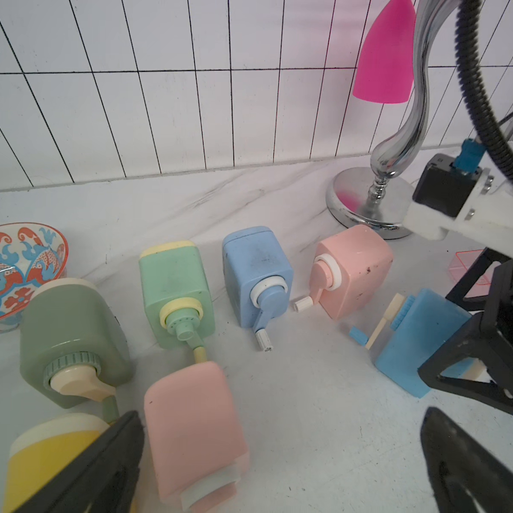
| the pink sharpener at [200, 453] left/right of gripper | Left |
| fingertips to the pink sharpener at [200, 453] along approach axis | 1.4 inches |
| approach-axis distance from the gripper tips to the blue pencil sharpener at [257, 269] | 6.2 inches |
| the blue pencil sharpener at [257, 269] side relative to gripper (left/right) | Left |
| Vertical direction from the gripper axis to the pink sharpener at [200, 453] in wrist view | Down |
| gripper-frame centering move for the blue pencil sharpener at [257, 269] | Left: 0.4 inches, down: 1.3 inches |
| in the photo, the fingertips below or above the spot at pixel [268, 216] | Below |
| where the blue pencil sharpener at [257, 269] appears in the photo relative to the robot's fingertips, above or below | Above |
